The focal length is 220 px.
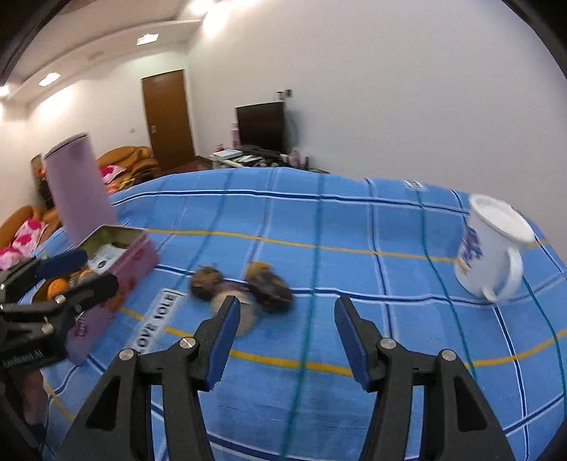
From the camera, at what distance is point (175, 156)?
3673 mm

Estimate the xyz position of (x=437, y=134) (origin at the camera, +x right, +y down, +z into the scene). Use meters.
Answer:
(0.758, -0.551, 0.794)

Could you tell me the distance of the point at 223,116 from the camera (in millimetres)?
2458

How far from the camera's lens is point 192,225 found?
0.321 meters

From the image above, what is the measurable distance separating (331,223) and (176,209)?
0.261 meters

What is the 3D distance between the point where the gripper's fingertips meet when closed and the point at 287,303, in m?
0.058

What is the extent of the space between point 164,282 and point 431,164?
4.000ft

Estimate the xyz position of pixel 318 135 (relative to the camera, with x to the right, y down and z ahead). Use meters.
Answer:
(0.234, -0.795, 1.448)

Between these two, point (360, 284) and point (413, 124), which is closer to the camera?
point (360, 284)

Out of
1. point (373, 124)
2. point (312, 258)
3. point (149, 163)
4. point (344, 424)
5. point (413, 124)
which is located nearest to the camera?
point (344, 424)

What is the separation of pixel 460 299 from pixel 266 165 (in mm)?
1648

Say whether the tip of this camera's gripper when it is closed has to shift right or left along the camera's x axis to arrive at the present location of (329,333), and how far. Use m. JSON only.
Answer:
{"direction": "right", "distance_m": 0.035}

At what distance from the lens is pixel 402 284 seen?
8.27 inches

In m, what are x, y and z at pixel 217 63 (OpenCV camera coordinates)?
(-0.928, -2.414, 2.046)

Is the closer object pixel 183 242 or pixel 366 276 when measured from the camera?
pixel 366 276

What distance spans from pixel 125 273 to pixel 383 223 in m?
0.337

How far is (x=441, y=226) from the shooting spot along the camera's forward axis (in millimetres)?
252

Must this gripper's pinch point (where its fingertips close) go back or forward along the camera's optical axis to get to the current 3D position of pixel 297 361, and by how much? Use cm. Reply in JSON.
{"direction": "forward", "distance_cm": 2.1}

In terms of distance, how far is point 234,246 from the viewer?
279mm

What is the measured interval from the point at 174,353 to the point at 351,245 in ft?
0.807

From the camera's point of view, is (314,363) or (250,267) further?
(250,267)

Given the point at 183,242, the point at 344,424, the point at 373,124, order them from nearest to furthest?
the point at 344,424
the point at 183,242
the point at 373,124

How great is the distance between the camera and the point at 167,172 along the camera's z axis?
3563mm

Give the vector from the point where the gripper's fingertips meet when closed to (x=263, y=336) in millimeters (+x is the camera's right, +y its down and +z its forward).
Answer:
(-21, 43, 45)

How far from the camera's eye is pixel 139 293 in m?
0.218

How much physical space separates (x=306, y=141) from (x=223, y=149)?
1191 millimetres

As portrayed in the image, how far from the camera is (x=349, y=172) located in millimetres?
1379
